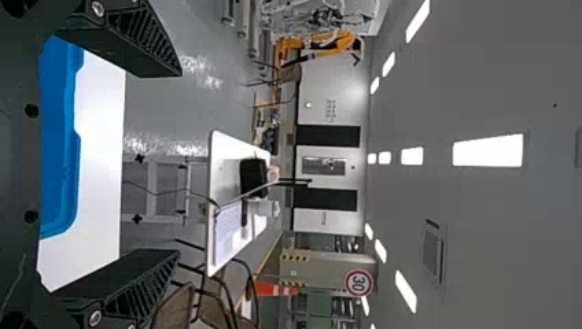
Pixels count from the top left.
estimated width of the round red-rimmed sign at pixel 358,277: 0.42 metres
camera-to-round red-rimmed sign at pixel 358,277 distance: 4.72 metres
